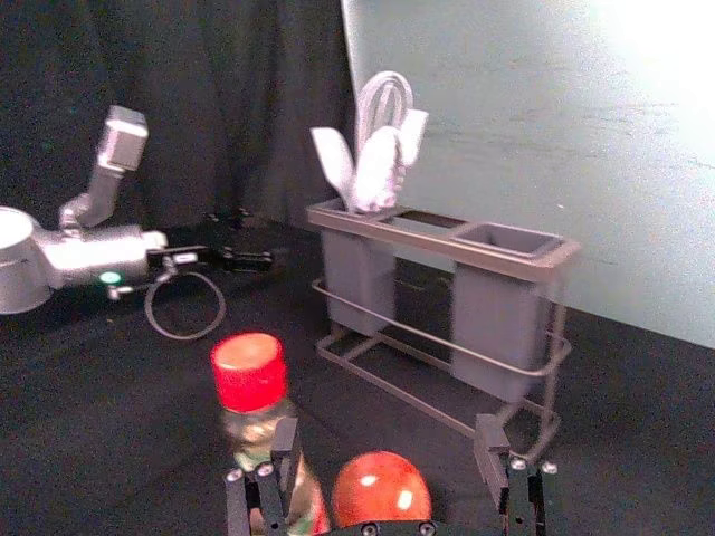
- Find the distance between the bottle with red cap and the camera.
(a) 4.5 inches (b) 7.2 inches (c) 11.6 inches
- b
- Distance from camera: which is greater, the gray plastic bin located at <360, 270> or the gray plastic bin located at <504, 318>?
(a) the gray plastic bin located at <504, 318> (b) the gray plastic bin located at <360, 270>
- b
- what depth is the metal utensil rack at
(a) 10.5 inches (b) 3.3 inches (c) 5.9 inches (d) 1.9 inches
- a
